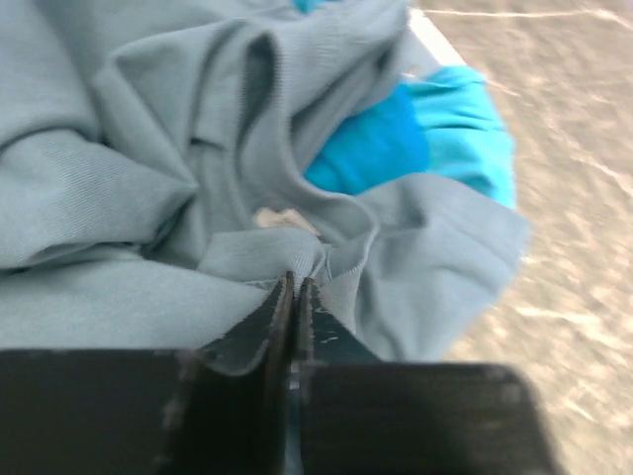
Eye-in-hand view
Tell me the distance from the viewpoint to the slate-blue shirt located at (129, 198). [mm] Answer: 133 mm.
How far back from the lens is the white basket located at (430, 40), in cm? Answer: That's 22.9 cm.
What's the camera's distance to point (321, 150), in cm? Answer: Close to 18.5 cm.
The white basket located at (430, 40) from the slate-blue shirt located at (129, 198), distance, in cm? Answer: Roughly 19.5 cm.
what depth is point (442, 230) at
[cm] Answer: Close to 17.6 cm.
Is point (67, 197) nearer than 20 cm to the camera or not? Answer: yes
